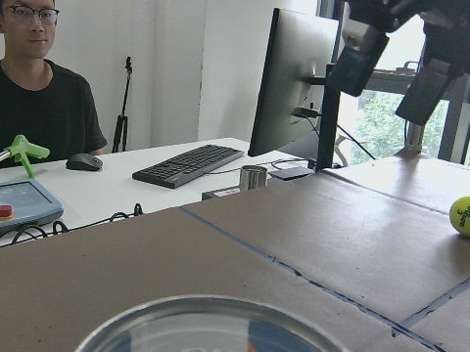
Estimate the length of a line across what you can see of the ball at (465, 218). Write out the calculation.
Actual size: about 6.0 cm
Edges: (465, 197), (465, 235)
Apparent size = 235 - 197 = 38 px
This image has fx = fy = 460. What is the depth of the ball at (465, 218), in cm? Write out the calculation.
Depth = focal length * actual size / apparent size = 460 * 6.0 / 38 = 72.6 cm
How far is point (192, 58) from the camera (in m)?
2.444
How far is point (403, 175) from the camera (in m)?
1.042
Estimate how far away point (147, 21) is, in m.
2.623
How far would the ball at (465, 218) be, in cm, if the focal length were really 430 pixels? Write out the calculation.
Depth = focal length * actual size / apparent size = 430 * 6.0 / 38 = 67.9 cm
